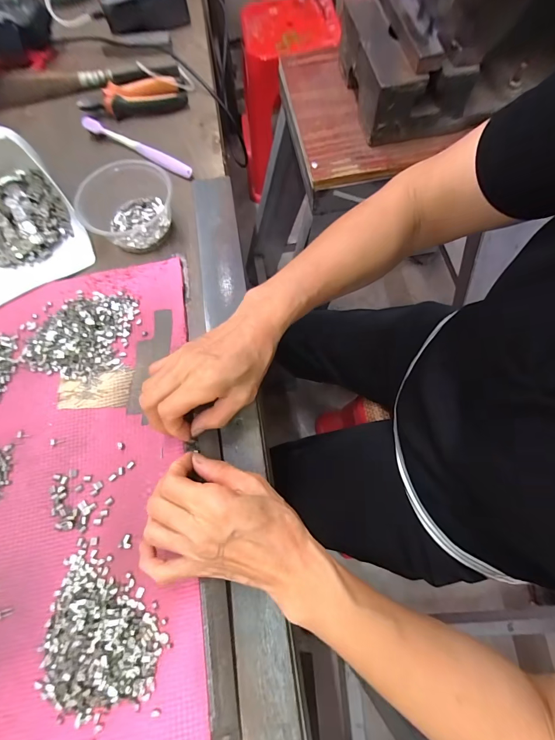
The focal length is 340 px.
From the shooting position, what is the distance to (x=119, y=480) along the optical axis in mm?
312

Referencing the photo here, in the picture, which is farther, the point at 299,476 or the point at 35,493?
the point at 299,476

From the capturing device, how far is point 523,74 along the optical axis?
0.468 meters

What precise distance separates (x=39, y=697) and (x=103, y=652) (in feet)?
0.193

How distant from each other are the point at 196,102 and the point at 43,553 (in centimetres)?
60.1

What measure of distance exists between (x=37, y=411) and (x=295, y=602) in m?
0.297

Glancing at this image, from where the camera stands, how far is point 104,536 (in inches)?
11.67

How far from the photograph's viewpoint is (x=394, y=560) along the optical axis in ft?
1.548

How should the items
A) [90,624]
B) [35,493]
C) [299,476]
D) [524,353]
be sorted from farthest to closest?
1. [299,476]
2. [35,493]
3. [90,624]
4. [524,353]

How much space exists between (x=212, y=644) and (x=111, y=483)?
0.513 ft

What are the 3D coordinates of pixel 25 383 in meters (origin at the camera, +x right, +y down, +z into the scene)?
(-0.259, 0.014, 0.349)

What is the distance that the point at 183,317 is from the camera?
368mm

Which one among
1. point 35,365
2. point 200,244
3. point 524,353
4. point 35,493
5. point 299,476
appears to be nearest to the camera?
point 524,353

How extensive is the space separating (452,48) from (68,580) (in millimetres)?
708

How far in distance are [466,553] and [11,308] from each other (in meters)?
0.582

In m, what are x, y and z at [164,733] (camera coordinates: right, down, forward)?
(-0.083, 0.267, 0.250)

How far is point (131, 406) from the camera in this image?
0.337 meters

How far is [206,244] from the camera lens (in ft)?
1.330

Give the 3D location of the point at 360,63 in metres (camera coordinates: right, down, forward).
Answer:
(0.114, -0.424, 0.470)

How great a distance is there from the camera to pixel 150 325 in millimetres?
365

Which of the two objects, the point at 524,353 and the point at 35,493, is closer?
the point at 524,353

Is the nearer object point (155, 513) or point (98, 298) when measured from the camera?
point (155, 513)

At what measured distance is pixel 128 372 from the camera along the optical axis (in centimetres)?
34.8
